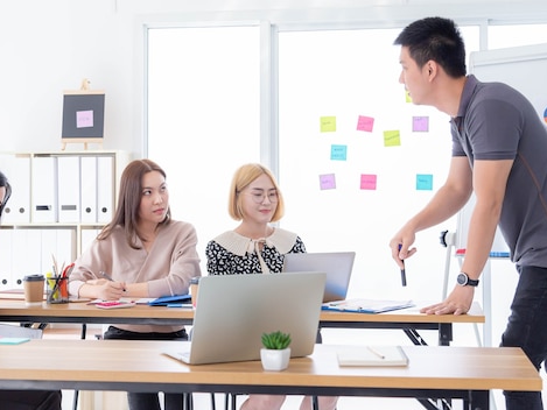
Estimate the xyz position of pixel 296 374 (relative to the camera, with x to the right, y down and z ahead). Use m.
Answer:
(0.05, 0.35, 1.65)

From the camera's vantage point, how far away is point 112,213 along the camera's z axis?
4287 millimetres

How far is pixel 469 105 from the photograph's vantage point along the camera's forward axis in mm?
2325

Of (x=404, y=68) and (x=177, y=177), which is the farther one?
(x=177, y=177)

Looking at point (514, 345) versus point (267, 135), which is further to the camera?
point (267, 135)

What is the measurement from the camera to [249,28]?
4.68 m

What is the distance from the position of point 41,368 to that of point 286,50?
329cm

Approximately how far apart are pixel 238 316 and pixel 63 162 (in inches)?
109

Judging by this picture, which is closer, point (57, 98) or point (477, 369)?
point (477, 369)

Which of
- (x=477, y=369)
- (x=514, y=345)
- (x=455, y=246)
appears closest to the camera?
(x=477, y=369)

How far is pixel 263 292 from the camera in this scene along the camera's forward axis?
173 centimetres

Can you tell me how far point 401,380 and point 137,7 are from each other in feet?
11.5

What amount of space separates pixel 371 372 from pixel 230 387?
30 centimetres

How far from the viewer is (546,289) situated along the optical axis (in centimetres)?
223

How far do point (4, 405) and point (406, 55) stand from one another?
151cm

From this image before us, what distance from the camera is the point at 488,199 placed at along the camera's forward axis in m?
2.22

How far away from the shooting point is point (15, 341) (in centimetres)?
200

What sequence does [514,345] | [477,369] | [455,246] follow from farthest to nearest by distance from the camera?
[455,246], [514,345], [477,369]

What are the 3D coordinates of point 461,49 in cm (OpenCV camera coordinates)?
(55, -46, 238)

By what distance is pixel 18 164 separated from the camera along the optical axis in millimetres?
4396

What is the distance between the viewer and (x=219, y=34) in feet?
15.4

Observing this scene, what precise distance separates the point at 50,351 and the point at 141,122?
2808mm

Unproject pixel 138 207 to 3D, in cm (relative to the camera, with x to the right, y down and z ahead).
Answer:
(-56, 1, 329)
